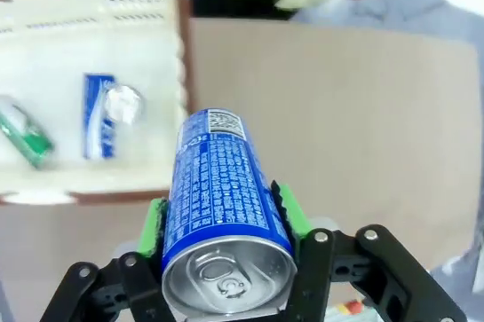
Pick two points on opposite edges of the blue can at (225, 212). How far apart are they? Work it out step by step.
True size ≈ 4.5 cm
Edges: (167, 212), (279, 212)
Size in pixels = 279 − 167 = 112 px
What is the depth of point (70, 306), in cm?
8.0
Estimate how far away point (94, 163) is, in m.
0.51
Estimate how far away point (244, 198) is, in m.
0.12
